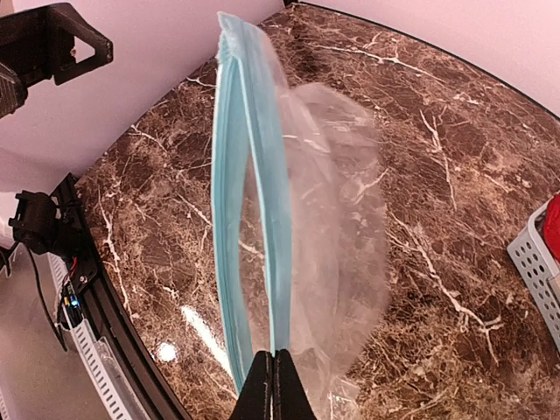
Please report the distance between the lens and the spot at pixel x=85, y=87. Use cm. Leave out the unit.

49.8

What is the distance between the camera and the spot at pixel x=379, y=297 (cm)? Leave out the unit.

31.6

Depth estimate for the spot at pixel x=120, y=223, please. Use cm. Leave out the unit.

47.4

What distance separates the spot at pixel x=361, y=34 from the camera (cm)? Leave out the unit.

51.6

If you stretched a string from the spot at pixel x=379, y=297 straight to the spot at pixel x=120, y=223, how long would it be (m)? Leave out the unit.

0.423

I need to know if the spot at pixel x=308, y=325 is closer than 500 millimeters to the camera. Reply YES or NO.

YES

